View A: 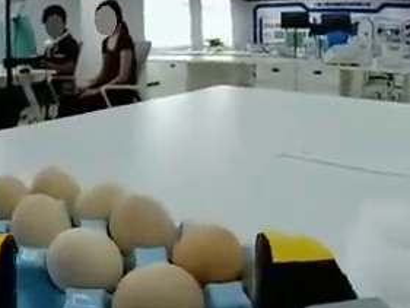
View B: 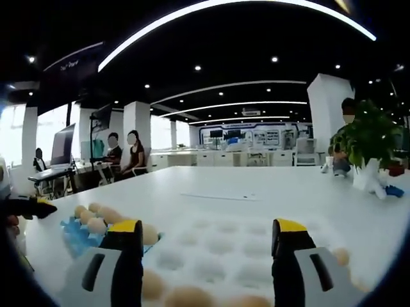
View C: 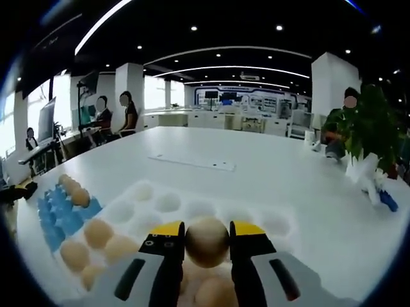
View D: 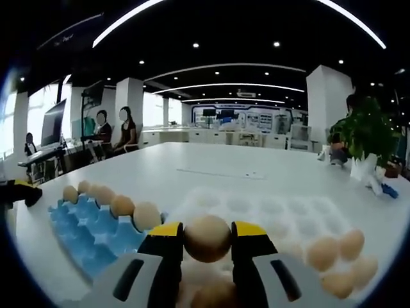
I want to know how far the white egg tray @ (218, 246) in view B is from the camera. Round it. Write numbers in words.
seventeen centimetres
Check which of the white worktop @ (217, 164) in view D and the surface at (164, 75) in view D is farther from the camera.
the surface at (164, 75) in view D
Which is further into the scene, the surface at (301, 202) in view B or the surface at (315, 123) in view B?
the surface at (315, 123) in view B
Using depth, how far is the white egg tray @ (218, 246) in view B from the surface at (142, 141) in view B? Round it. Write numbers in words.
four hundred ninety-eight centimetres
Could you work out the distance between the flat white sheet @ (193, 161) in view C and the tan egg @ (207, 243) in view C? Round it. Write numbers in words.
thirty-five centimetres
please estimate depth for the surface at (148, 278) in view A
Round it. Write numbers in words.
thirteen centimetres
